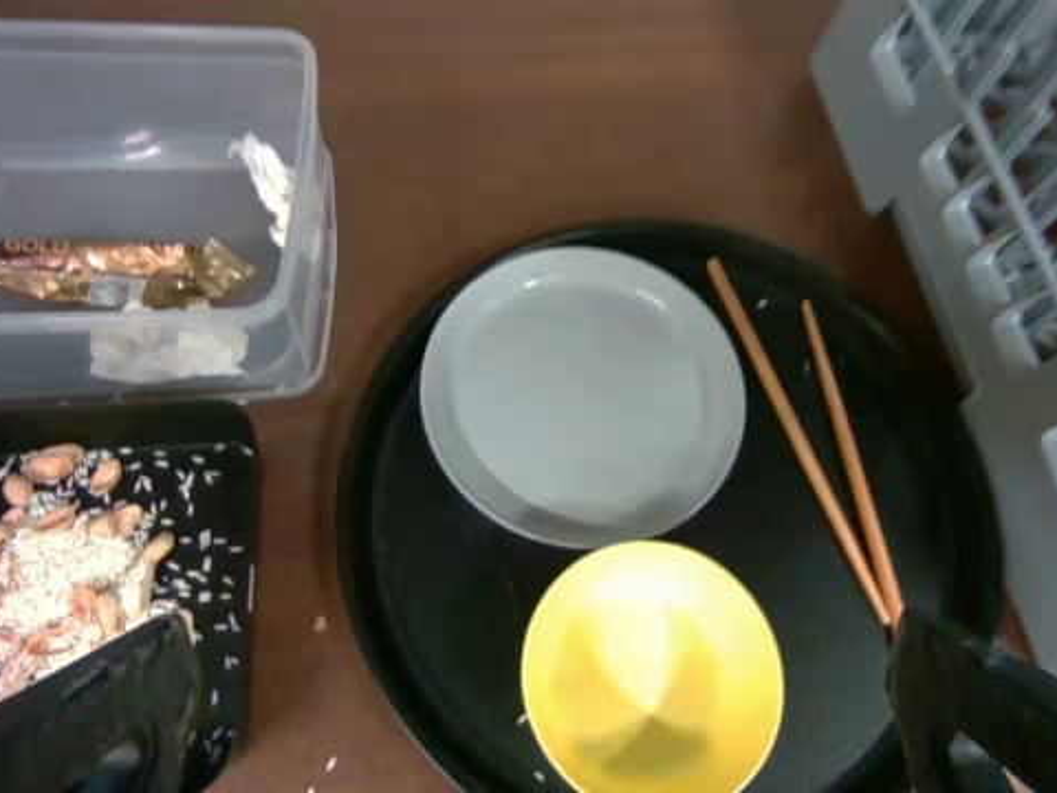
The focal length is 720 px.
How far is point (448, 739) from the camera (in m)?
0.348
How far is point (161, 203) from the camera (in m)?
0.458
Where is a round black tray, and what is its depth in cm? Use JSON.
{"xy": [448, 580], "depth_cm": 38.1}
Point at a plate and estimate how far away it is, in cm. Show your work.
Position in the image: (580, 366)
Edges: (426, 425), (738, 367)
Span in the image = √((738 - 426)² + (425 - 367)²) = 317 px
Real span ≈ 18.6 cm
Depth = focal length × real span / span in the image = 720 × 18.6 / 317 = 42.2 cm
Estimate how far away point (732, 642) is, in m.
0.348
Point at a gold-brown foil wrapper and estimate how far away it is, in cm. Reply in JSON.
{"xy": [60, 272], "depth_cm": 41.1}
